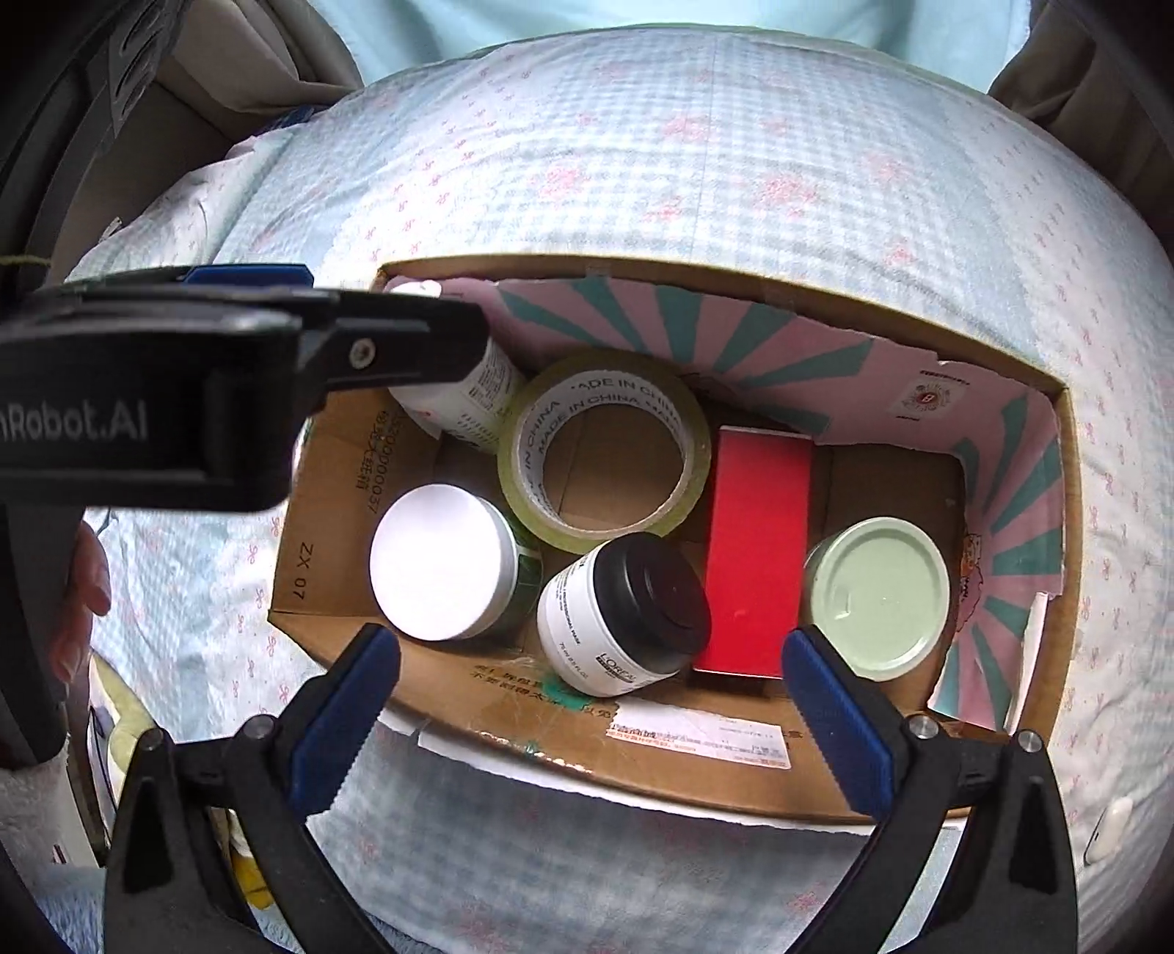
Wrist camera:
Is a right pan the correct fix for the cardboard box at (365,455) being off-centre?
no

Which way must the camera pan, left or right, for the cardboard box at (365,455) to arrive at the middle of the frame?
left

